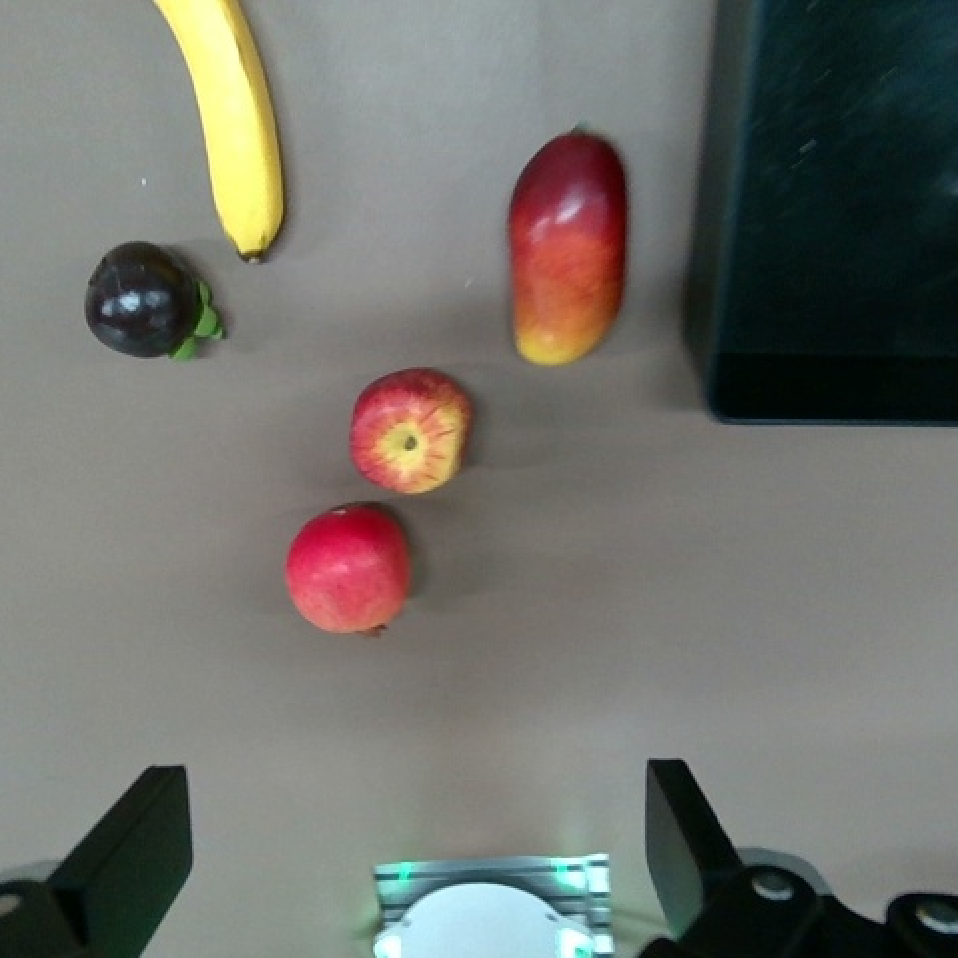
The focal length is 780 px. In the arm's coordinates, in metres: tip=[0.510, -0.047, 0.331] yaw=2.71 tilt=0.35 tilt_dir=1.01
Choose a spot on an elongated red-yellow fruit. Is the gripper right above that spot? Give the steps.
Elongated red-yellow fruit: pixel (569, 204)
Where the gripper would land: (477, 361)
Gap right in the image ≈ 0.049 m
Gap up in the image ≈ 0.093 m
Image right, in the arm's axes = (cos(yaw), sin(yaw)) = (cos(2.71), sin(2.71)) = (-0.908, 0.418)
Image up, in the arm's axes = (-sin(yaw), cos(yaw)) = (-0.418, -0.908)
Move = gap right × image right + gap up × image up = 0.049 × (-0.908, 0.418) + 0.093 × (-0.418, -0.908) = (-0.083, -0.064) m
Goal = tip + move = (0.510, -0.047) + (-0.083, -0.064) = (0.427, -0.111) m
Distance to move = √((-0.083)² + (-0.064)²) = 0.105 m
Lined up (within 0.02 m)? 0.105 ≥ 0.02, so no
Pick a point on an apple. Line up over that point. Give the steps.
Apple: pixel (410, 424)
Where the gripper would land: (477, 361)
Gap right in the image ≈ -0.035 m
Gap up in the image ≈ -0.020 m
Image right, in the arm's axes = (cos(yaw), sin(yaw)) = (cos(2.71), sin(2.71)) = (-0.908, 0.418)
Image up, in the arm's axes = (-sin(yaw), cos(yaw)) = (-0.418, -0.908)
Move = gap right × image right + gap up × image up = -0.035 × (-0.908, 0.418) + (-0.020) × (-0.418, -0.908) = (0.040, 0.004) m
Goal = tip + move = (0.510, -0.047) + (0.040, 0.004) = (0.550, -0.043) m
Distance to move = √(0.040² + 0.004²) = 0.040 m
Lined up to begin with (within 0.02 m)? 0.040 ≥ 0.02, so no
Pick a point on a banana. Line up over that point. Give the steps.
Banana: pixel (214, 38)
Where the gripper would land: (477, 361)
Gap right in the image ≈ -0.123 m
Gap up in the image ≈ 0.169 m
Image right, in the arm's axes = (cos(yaw), sin(yaw)) = (cos(2.71), sin(2.71)) = (-0.908, 0.418)
Image up, in the arm's axes = (-sin(yaw), cos(yaw)) = (-0.418, -0.908)
Move = gap right × image right + gap up × image up = -0.123 × (-0.908, 0.418) + 0.169 × (-0.418, -0.908) = (0.041, -0.205) m
Goal = tip + move = (0.510, -0.047) + (0.041, -0.205) = (0.551, -0.252) m
Distance to move = √(0.041² + (-0.205)²) = 0.209 m
Lined up to begin with (within 0.02 m)? 0.209 ≥ 0.02, so no
